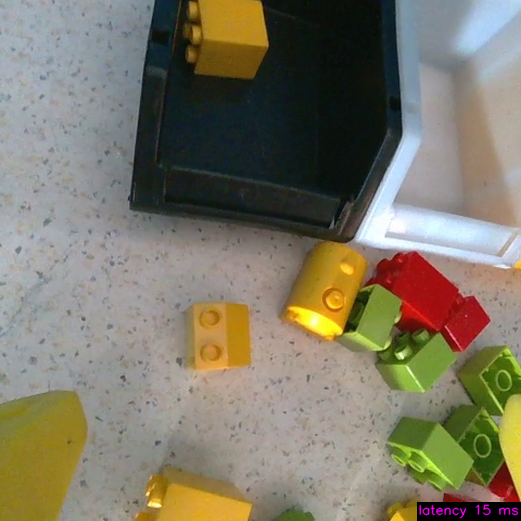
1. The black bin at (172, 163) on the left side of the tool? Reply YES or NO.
YES
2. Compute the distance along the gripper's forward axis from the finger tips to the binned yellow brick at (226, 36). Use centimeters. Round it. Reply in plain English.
20 cm in the pointing direction.
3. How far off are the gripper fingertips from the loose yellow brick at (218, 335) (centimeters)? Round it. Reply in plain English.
The gap is 11 cm.
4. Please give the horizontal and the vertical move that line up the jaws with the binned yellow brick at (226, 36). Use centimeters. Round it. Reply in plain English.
It needs 4 cm left and 8 cm up.
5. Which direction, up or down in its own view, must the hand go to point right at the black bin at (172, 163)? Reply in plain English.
Looks like up.
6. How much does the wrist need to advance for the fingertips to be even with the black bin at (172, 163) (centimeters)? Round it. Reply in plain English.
Around 13 cm forward.
